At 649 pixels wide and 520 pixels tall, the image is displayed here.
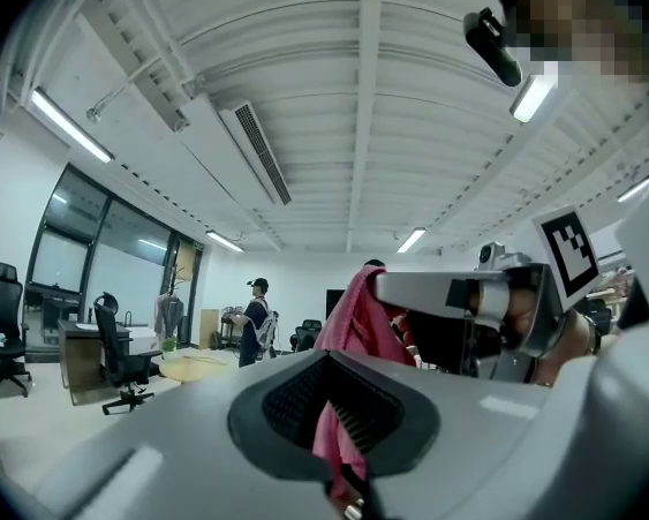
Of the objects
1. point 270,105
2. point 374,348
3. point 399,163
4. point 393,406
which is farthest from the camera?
point 399,163

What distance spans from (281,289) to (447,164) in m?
4.00

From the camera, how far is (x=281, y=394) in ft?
0.20

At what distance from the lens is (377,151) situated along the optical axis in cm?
182.9

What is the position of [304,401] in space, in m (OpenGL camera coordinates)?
(-0.011, -0.076, -0.077)

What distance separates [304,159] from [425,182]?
66.74 inches

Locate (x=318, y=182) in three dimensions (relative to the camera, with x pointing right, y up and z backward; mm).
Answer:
(-85, 1125, -2405)

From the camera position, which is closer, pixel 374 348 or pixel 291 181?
pixel 374 348

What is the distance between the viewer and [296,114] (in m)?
1.51

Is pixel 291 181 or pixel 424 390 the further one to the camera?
pixel 291 181

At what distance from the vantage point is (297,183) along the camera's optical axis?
2.45 m

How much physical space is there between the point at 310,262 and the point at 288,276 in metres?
0.65

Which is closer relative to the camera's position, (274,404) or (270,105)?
(274,404)

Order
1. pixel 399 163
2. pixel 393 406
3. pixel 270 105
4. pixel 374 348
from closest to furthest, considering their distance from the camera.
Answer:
pixel 393 406
pixel 374 348
pixel 270 105
pixel 399 163

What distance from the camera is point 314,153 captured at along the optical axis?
197.3 centimetres

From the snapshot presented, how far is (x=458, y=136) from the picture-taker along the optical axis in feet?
4.65

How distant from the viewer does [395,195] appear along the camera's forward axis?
244.8 cm

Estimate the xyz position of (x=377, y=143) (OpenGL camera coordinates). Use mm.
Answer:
(602, 1335, -1729)

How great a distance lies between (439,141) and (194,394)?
8.095ft

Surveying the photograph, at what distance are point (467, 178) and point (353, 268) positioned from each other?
120.37 inches

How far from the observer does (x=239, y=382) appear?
0.199 ft

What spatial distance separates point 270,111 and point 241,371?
2.21m

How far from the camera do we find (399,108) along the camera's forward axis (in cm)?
131.5
